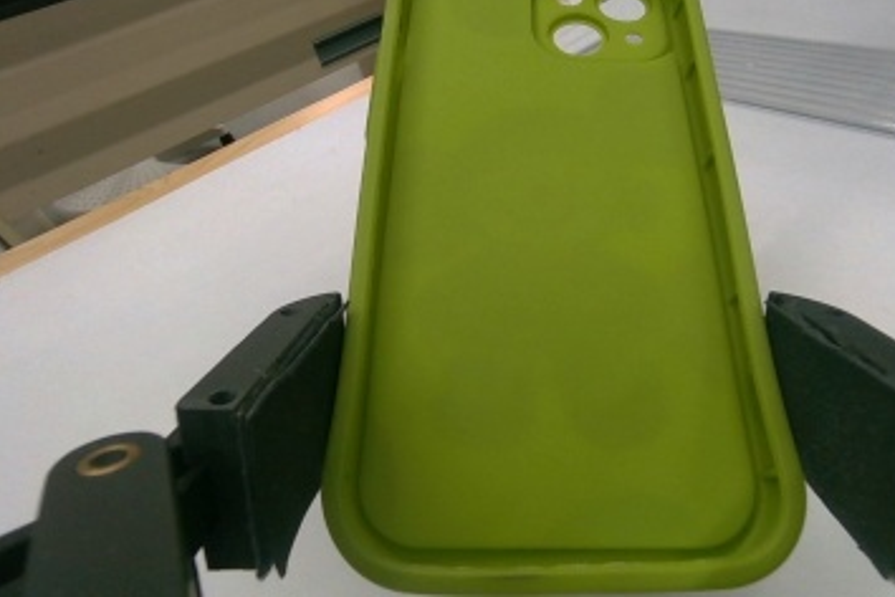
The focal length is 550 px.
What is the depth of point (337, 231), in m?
0.295
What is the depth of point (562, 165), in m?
0.108
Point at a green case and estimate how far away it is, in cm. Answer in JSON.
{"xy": [562, 449], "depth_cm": 8.6}
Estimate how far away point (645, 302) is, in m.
0.095
